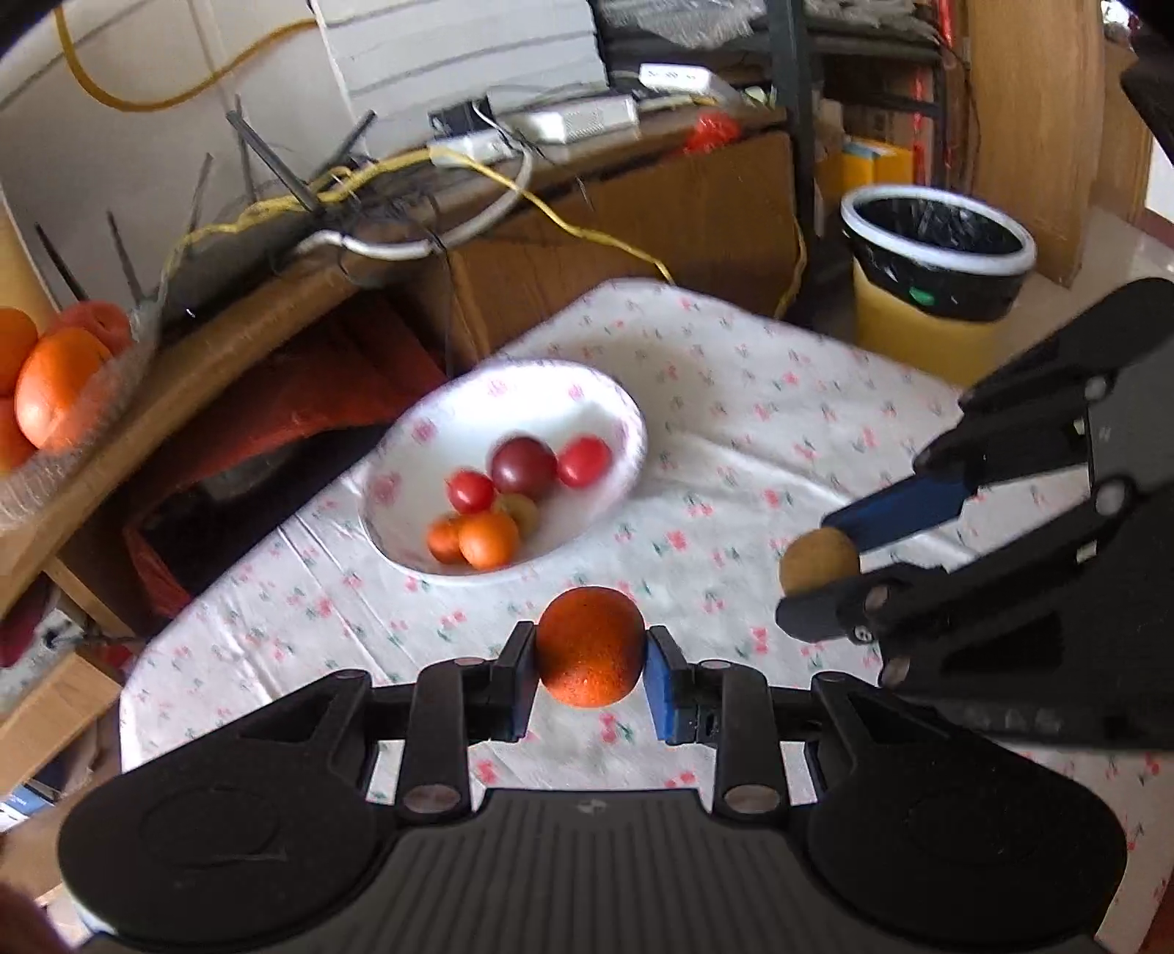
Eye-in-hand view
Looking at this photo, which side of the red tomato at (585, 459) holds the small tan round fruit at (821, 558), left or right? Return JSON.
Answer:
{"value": "right"}
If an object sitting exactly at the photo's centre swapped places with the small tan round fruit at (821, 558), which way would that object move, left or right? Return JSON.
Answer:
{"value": "right"}
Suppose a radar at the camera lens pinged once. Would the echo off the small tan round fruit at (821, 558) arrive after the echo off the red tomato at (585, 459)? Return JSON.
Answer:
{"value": "no"}
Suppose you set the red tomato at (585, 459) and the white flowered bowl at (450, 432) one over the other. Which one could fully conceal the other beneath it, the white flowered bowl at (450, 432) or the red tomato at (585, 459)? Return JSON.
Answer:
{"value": "the white flowered bowl"}
